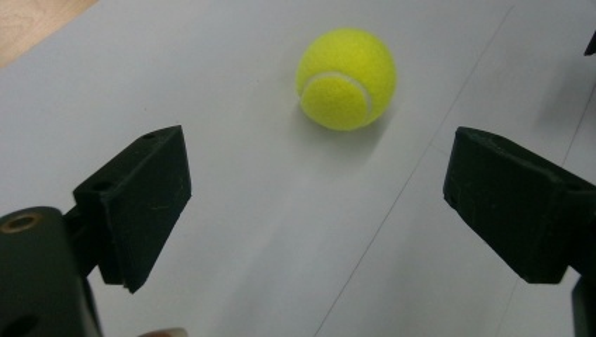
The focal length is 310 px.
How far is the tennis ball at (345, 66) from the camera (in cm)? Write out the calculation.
True size ≈ 6.2 cm
Edge pixels: (345, 28), (345, 129)
Size in pixels = 129 - 28 = 101 px
Depth = focal length × true size / size in pixels = 310 × 6.2 / 101 = 19.0 cm
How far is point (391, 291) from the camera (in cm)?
19.1
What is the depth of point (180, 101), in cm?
23.0
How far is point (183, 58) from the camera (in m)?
0.24
